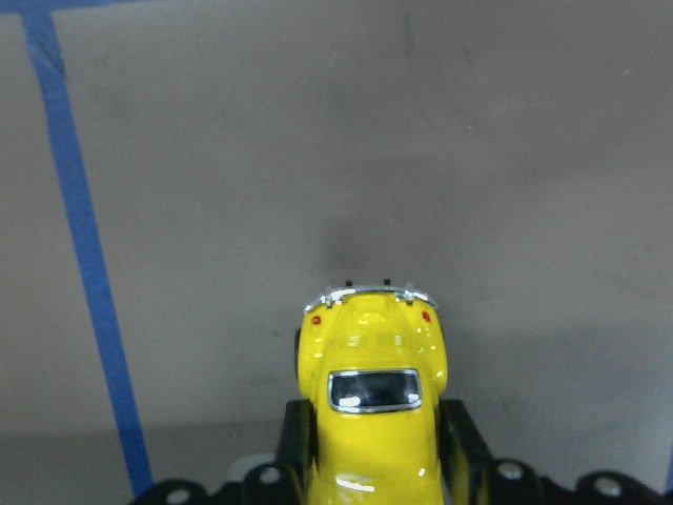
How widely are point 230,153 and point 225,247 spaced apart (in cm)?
3.5

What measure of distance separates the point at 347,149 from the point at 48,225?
0.11 m

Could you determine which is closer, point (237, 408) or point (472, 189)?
point (472, 189)

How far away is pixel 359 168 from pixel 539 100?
6.6cm

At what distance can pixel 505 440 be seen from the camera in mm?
212

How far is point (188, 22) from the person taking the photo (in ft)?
0.52

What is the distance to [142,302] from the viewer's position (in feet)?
0.62

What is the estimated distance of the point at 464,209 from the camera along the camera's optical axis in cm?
18.0

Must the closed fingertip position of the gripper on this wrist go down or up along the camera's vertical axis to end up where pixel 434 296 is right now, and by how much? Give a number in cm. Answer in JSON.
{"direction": "up", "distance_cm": 4.1}

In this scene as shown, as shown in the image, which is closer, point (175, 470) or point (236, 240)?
point (236, 240)

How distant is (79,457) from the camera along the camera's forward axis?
0.694ft

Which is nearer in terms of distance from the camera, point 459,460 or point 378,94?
point 459,460

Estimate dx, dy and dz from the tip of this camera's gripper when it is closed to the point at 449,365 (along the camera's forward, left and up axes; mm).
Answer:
(40, -34, 11)

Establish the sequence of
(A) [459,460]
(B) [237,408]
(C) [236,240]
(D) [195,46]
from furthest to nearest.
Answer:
(B) [237,408], (C) [236,240], (D) [195,46], (A) [459,460]

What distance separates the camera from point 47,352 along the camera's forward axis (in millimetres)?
196

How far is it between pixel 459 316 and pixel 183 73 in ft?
0.44

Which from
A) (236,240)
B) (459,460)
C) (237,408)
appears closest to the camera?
(459,460)

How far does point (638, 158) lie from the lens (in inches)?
6.90

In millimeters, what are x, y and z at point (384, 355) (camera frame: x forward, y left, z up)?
(139, -13, -29)

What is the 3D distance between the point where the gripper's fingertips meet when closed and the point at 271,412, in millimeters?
62

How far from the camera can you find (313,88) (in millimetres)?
167

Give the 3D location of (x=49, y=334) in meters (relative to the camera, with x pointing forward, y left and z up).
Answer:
(0.193, 0.114, -0.032)

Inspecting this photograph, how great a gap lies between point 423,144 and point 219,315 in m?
0.10

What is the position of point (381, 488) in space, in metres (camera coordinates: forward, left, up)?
(0.132, -0.011, -0.064)

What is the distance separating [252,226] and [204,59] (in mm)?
59

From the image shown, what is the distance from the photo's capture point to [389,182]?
0.18 m

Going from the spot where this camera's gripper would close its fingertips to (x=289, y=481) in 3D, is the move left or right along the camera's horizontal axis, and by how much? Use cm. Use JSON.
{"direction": "left", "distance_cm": 2.3}
